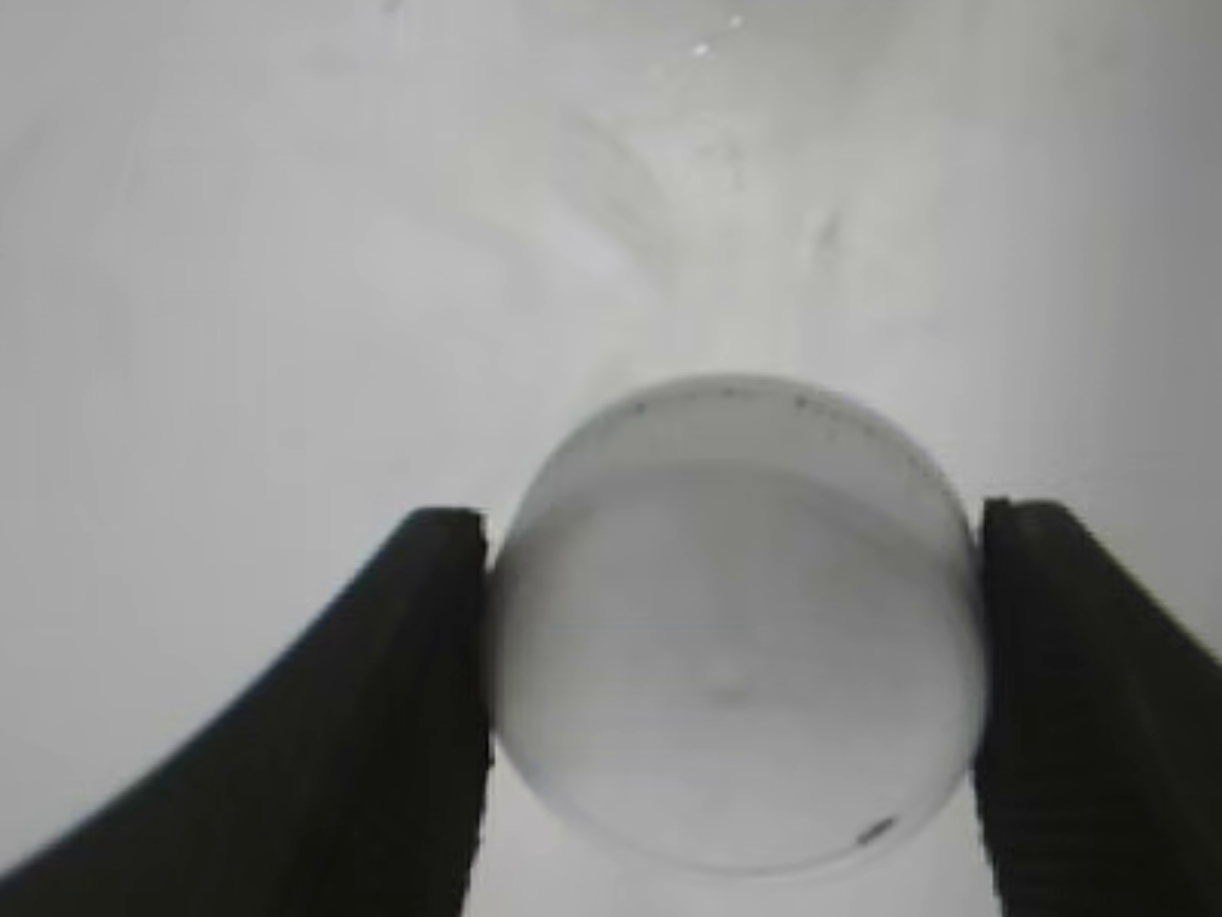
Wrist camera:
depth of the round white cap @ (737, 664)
11.1 cm.

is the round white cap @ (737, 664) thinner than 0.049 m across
Yes

